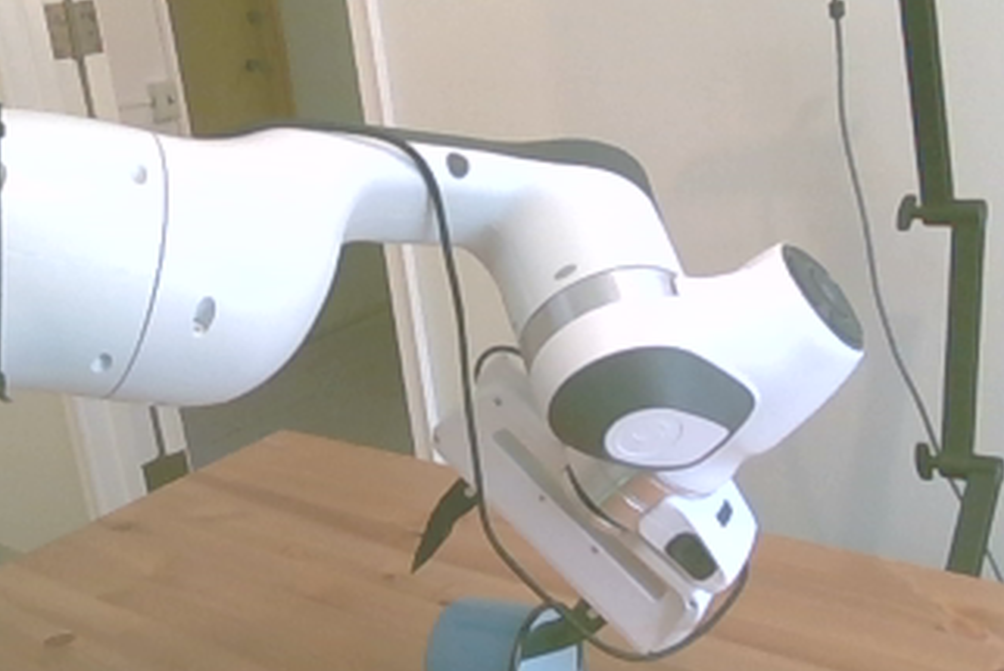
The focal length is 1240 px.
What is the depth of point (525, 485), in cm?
75.4
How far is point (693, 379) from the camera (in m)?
0.587
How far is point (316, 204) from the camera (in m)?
0.498
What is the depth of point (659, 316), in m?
0.591
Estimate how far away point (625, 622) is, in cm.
75.5
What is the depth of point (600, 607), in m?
0.760
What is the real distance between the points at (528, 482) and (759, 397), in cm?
17.8
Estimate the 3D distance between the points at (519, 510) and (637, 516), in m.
0.092
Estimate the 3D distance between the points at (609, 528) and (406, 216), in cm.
23.7
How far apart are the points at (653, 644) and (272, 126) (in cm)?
40.1
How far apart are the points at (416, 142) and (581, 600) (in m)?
0.329
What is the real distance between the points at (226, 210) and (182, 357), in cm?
5.6
